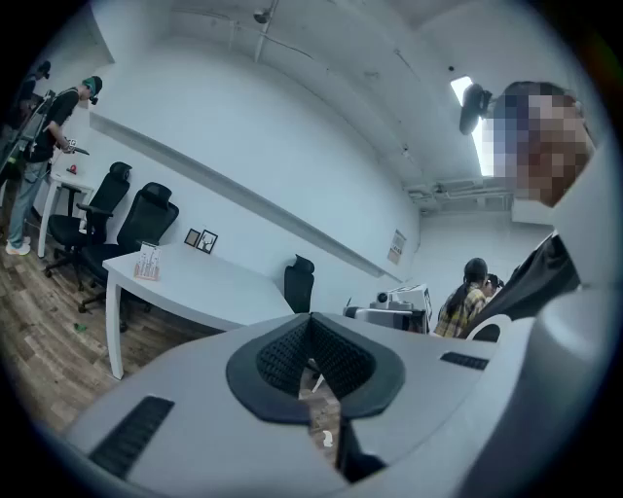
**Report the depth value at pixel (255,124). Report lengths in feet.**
about 3.7 feet

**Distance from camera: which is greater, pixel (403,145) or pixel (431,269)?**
pixel (431,269)

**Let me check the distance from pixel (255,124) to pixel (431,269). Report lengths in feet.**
about 10.2 feet

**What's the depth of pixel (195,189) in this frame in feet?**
about 3.5 feet

